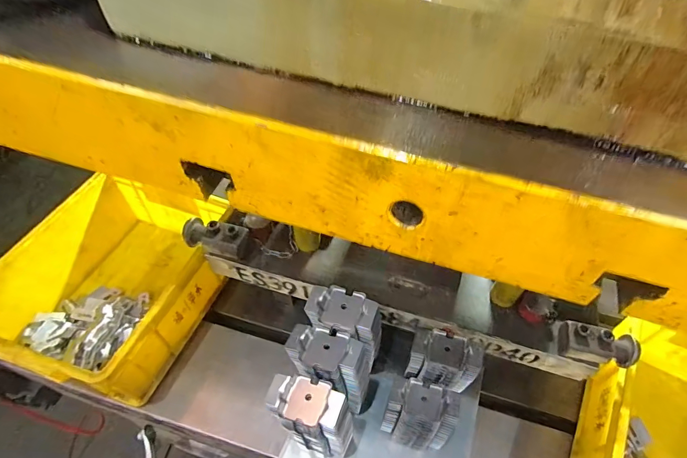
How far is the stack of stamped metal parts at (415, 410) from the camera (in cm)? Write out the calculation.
Edge pixels: (386, 405), (456, 425)
Real size ~ 10.1 cm
Apparent size = sqrt((456 - 386)**2 + (425 - 405)**2) = 73 px
Focal length ~ 390 px
Distance = focal length * real size / apparent size = 390 * 10.1 / 73 = 54.0 cm
